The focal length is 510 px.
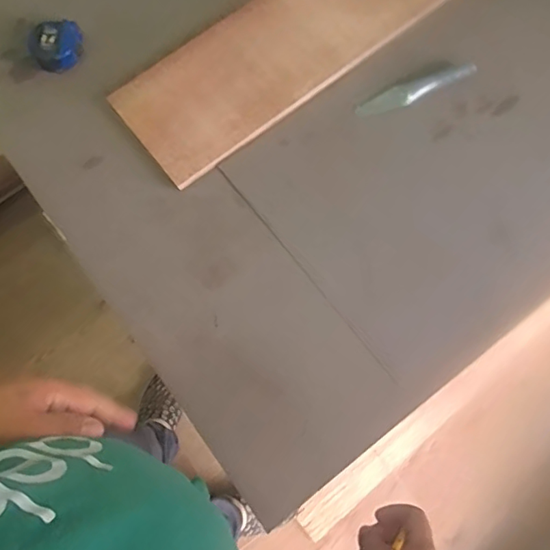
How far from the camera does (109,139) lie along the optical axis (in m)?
0.788

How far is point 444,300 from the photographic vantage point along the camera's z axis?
0.740 m

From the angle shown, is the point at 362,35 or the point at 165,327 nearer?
the point at 165,327

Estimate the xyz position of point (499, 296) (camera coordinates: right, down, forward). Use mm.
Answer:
(320, 31, 719)

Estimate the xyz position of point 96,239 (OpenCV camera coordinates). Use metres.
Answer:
(-0.263, -0.053, 0.745)

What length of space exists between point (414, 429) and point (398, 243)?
24.99 inches

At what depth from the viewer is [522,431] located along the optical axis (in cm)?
120.4

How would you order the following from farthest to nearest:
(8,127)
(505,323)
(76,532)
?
(8,127) > (505,323) > (76,532)

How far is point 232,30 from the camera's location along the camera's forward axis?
2.679 ft

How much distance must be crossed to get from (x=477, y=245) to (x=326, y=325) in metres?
0.254

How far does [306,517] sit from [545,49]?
1.056 metres

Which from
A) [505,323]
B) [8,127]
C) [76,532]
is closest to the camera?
[76,532]

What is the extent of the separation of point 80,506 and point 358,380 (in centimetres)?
50.1

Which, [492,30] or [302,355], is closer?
[302,355]

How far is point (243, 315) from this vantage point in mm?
752

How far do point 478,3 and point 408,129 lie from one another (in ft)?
0.845

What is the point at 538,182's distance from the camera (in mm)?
765

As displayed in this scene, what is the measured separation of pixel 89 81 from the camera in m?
0.813

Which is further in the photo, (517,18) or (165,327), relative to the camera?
(517,18)

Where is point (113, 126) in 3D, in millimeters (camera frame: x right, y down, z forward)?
(-252, -232, 791)

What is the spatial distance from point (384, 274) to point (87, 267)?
0.441m

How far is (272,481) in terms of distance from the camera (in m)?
0.685

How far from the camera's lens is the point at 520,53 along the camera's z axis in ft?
2.733
